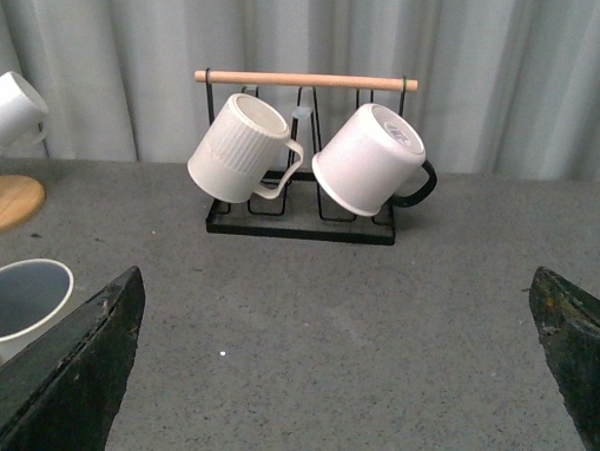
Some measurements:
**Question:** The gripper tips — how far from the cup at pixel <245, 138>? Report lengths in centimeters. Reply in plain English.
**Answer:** Distance from the fingertips to the cup at pixel <245, 138>: 38.8 centimetres.

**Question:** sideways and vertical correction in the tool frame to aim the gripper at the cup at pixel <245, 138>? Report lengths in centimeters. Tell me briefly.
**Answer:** It's 5.4 centimetres left and 14.0 centimetres down.

